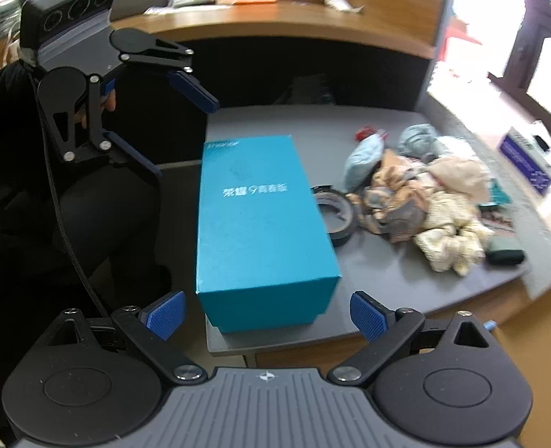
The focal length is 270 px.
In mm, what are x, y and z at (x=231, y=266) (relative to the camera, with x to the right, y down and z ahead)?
(-26, 26, 161)

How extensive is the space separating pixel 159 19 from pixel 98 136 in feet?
1.586

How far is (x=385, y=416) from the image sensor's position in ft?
0.136

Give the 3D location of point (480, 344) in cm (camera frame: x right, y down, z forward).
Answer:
(6.6, 3.8, 6.2)

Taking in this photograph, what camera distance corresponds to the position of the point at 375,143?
1.058 ft

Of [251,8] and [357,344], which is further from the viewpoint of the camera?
[251,8]

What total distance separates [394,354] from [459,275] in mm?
263

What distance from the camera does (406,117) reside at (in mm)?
489

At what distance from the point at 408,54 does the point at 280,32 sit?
26.9cm

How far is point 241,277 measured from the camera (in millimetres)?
156

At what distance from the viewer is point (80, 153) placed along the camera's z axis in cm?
14.4

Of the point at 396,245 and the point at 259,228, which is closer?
the point at 259,228

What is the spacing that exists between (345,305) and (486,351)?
0.189m

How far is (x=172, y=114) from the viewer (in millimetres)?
1007

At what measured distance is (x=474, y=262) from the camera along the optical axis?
23.3 cm

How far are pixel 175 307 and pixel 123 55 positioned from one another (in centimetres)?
21.8

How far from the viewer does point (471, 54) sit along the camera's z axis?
402 mm

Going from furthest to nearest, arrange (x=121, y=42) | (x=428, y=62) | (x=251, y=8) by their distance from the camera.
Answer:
(x=251, y=8) → (x=428, y=62) → (x=121, y=42)

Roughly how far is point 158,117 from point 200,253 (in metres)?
1.050

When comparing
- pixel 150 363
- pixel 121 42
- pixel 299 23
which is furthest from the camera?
pixel 299 23

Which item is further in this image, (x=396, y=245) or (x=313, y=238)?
(x=396, y=245)

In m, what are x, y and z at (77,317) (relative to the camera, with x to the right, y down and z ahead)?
(-0.069, 0.032, 0.072)

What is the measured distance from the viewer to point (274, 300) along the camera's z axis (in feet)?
0.555
